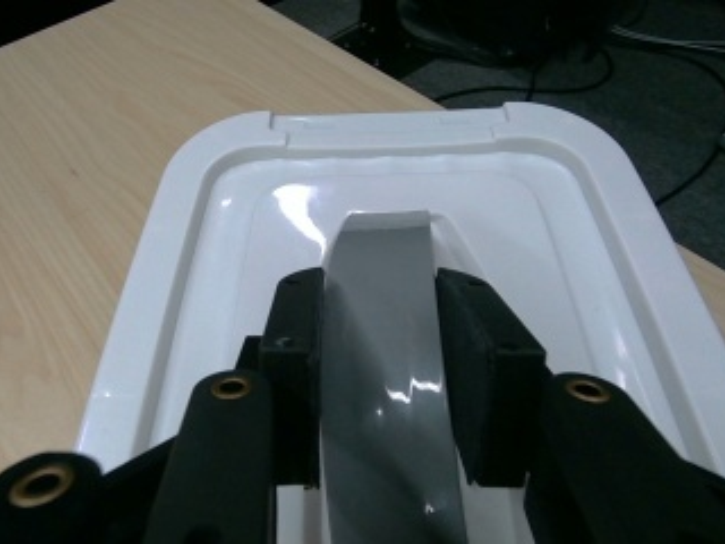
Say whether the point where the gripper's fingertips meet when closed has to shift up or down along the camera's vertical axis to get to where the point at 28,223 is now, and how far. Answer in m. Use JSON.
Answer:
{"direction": "up", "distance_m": 0.042}

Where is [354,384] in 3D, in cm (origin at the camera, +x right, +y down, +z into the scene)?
(-0.1, 1.9, 8.4)

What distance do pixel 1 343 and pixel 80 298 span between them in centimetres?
5.1

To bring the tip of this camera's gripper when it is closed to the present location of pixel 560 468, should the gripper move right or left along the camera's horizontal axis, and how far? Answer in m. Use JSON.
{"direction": "right", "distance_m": 0.021}

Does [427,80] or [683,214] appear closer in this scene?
[683,214]

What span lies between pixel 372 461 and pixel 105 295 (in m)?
0.278

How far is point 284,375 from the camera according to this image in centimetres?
7.1

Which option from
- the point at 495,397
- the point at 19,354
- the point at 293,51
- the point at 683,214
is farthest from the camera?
the point at 683,214

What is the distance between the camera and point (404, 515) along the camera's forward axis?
0.075m

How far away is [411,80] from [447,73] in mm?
123

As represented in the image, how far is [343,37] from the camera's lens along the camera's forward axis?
5.302 feet

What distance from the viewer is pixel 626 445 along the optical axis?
6.0 centimetres

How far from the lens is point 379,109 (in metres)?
0.410

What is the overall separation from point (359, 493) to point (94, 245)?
31.3 centimetres

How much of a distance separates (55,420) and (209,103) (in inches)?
10.94

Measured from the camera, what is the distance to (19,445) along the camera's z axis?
0.814 feet

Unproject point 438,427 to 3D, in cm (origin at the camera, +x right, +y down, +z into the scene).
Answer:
(1.2, 2.5, 8.0)

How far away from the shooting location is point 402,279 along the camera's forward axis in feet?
0.310

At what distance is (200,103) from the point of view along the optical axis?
414 mm

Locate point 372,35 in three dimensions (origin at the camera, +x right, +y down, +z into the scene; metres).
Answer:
(0.030, -0.750, 1.560)

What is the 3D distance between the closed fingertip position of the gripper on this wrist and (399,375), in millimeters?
31

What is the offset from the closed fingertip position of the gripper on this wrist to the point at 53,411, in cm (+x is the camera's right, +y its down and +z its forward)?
(-17.2, 7.0, 14.6)

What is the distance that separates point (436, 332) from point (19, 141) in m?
0.437

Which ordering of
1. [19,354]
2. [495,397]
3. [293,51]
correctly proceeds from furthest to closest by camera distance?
[293,51], [19,354], [495,397]

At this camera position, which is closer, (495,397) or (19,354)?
(495,397)

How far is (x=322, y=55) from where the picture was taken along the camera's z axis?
1.491 feet

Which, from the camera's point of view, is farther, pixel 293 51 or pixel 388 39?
pixel 388 39
